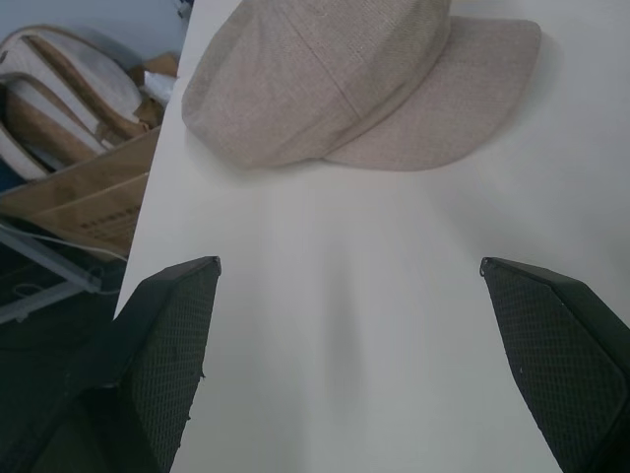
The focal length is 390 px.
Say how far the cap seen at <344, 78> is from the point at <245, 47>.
approx. 7.4 centimetres
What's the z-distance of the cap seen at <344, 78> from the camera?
approx. 22.5 centimetres
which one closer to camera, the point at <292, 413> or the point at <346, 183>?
the point at <292, 413>
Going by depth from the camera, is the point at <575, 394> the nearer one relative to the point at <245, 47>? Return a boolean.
true
